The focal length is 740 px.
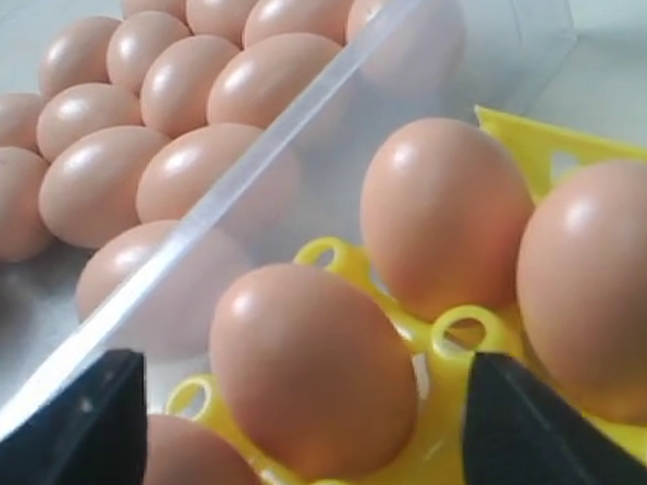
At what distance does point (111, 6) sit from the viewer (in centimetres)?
40.0

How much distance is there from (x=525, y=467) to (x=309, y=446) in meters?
0.072

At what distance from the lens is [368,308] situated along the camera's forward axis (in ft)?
0.538

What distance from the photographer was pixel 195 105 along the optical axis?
288 mm

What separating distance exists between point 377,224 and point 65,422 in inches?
4.03

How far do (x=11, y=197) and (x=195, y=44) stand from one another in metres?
0.095

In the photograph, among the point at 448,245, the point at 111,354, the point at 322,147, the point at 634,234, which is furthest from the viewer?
the point at 322,147

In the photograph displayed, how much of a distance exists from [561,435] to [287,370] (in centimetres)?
7.4

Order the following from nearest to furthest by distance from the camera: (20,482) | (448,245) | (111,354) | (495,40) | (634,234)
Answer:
(20,482), (111,354), (634,234), (448,245), (495,40)

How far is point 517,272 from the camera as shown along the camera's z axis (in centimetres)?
16.5

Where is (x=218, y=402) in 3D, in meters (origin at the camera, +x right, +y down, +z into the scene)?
(-0.024, 0.037, 0.175)

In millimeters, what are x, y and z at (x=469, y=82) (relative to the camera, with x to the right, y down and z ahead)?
(51, -56, 258)

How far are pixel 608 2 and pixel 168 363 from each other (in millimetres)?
228

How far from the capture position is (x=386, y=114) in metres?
0.228

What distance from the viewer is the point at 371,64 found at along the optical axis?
0.216 metres

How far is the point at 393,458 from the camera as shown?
16.5cm

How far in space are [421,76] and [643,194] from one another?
10.6cm

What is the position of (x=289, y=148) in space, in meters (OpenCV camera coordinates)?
(-0.009, -0.026, 0.201)

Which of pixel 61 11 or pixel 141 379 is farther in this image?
pixel 61 11

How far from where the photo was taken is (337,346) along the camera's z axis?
0.159 meters

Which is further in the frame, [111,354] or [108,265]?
[108,265]

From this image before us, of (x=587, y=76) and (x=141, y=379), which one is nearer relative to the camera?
(x=141, y=379)

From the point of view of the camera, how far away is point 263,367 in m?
0.158
